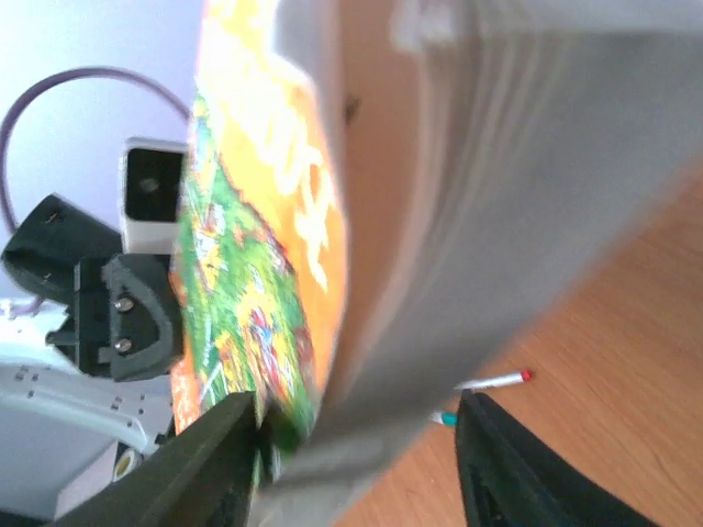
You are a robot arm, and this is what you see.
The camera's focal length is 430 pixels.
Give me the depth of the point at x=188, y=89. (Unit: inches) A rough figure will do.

about 26in

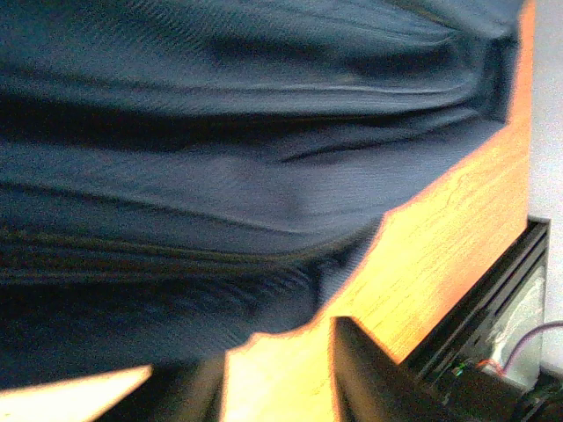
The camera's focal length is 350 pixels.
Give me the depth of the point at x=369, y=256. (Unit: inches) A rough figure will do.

about 10in

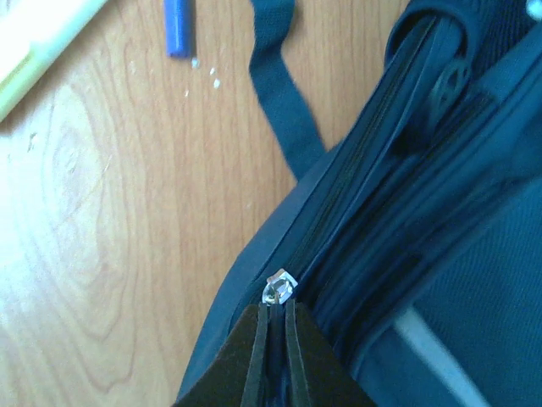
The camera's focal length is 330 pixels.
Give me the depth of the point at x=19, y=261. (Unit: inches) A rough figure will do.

about 6in

